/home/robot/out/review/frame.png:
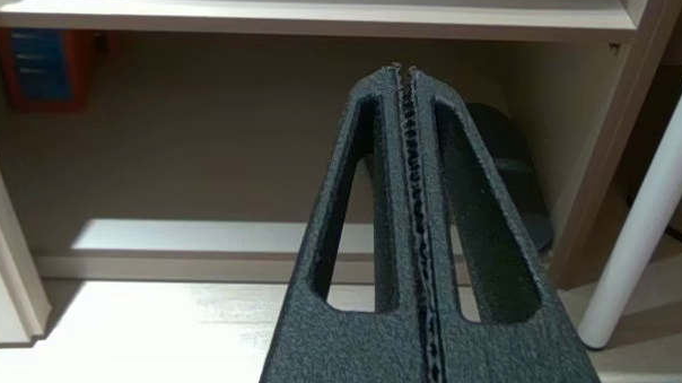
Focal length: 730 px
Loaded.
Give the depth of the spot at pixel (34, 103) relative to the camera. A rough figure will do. About 1099 millimetres.
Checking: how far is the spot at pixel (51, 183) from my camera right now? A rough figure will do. About 1027 millimetres.
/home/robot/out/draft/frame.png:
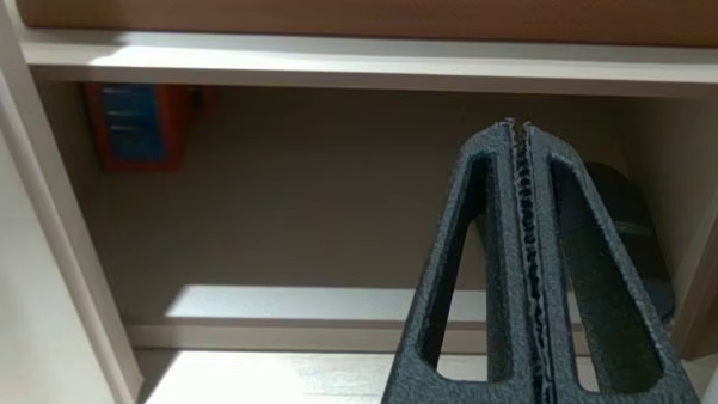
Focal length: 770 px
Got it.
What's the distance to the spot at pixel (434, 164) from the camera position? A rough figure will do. About 1155 millimetres.
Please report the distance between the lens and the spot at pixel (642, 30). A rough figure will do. About 719 millimetres.
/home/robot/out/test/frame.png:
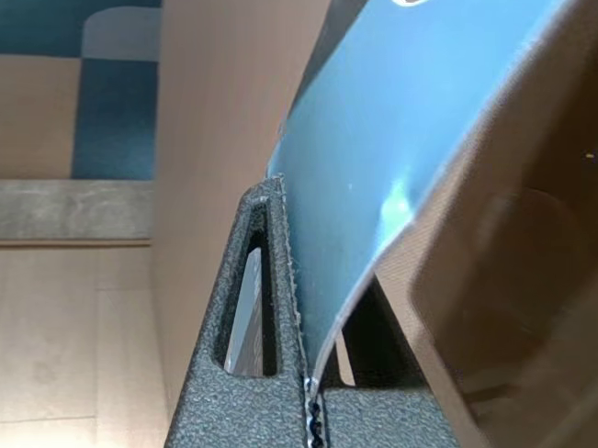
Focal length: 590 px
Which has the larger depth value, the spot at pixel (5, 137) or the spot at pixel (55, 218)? The spot at pixel (5, 137).
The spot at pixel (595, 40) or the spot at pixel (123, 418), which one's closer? The spot at pixel (595, 40).
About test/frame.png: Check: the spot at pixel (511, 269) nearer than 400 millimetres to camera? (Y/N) Y.
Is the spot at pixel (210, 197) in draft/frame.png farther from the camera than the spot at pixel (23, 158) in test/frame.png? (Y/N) N.
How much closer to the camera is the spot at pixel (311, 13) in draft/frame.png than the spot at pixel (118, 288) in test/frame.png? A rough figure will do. 499 millimetres.
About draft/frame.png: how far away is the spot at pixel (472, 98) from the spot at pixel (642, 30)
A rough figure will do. About 543 millimetres.
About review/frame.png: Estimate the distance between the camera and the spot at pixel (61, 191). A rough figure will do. About 1020 millimetres.
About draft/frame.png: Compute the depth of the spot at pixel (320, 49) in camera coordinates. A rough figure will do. About 741 millimetres.
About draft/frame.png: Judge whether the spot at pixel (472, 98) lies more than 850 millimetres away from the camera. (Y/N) Y.
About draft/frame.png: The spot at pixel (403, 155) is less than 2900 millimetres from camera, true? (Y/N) Y.
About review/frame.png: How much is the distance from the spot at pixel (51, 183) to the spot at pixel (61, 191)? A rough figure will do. About 22 millimetres.
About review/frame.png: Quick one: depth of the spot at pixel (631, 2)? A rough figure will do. About 721 millimetres.
